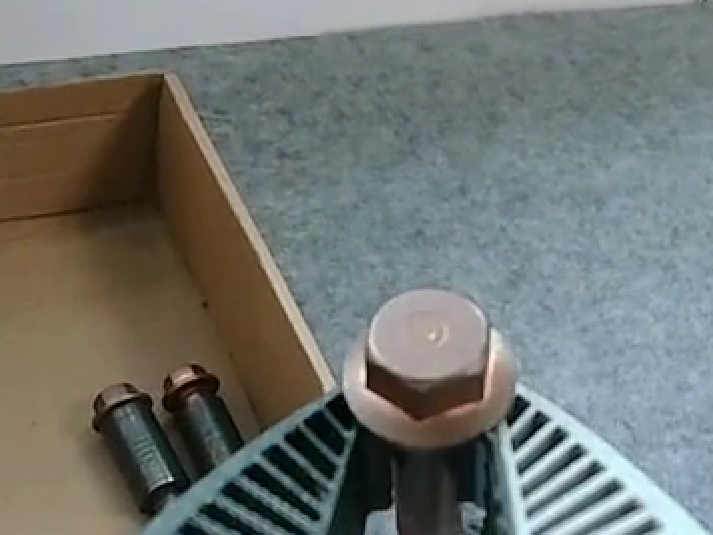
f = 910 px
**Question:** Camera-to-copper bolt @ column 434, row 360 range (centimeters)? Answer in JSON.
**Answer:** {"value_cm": 11.0}

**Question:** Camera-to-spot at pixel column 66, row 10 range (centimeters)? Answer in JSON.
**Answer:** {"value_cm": 45.5}

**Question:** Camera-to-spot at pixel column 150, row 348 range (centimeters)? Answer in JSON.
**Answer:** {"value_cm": 36.1}

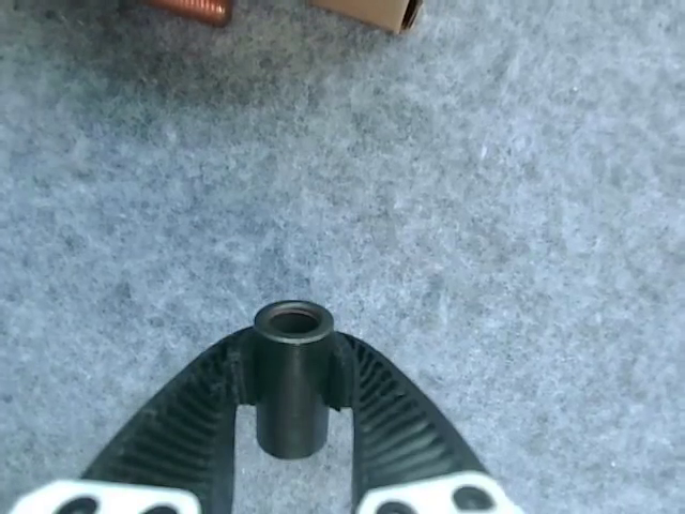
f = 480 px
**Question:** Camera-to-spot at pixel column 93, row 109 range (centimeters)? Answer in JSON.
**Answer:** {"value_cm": 14.9}

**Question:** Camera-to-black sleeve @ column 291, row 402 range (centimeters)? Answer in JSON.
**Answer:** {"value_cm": 11.4}

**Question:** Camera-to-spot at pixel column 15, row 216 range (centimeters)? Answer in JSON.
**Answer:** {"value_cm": 14.8}

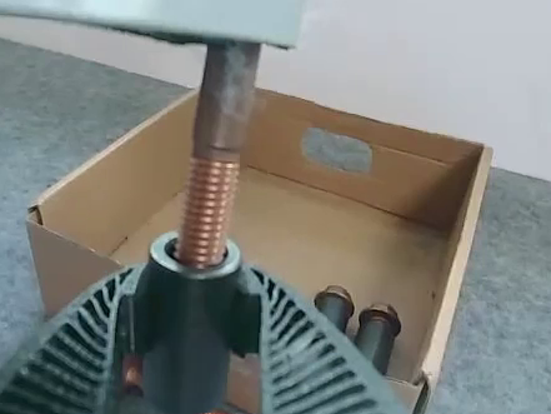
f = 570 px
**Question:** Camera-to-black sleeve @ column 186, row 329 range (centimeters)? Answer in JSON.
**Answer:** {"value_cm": 11.6}

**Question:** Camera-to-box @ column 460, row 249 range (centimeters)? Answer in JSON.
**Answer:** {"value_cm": 25.5}

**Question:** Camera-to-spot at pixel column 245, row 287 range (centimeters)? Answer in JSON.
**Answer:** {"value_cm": 11.9}

